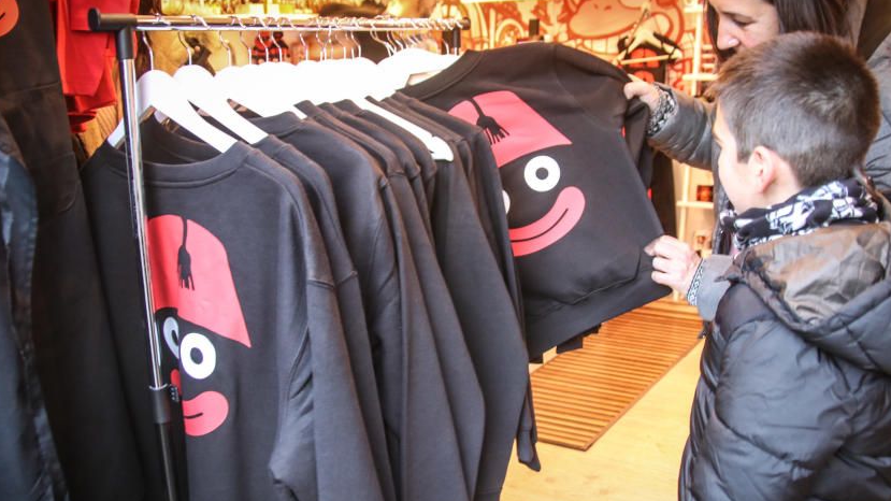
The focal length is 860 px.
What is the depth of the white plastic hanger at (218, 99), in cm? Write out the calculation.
Edge pixels: (182, 68), (260, 142)
Actual size ≈ 16.5 cm
Size in pixels = √((260 − 182)² + (142 − 68)²) = 108 px
Distance from the camera = focal length × actual size / size in pixels = 860 × 16.5 / 108 = 131.4 cm
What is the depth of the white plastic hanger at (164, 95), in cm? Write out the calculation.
Edge pixels: (107, 139), (237, 140)
Actual size ≈ 19.6 cm
Size in pixels = √((237 − 107)² + (140 − 139)²) = 130 px
Distance from the camera = focal length × actual size / size in pixels = 860 × 19.6 / 130 = 129.7 cm
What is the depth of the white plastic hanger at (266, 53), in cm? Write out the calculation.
Edge pixels: (259, 18), (259, 116)
Actual size ≈ 16.0 cm
Size in pixels = 116 − 18 = 98 px
Distance from the camera = focal length × actual size / size in pixels = 860 × 16.0 / 98 = 140.4 cm
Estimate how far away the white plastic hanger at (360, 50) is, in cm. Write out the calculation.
Edge pixels: (353, 6), (434, 160)
Actual size ≈ 31.2 cm
Size in pixels = √((434 − 353)² + (160 − 6)²) = 174 px
Distance from the camera = focal length × actual size / size in pixels = 860 × 31.2 / 174 = 154.2 cm
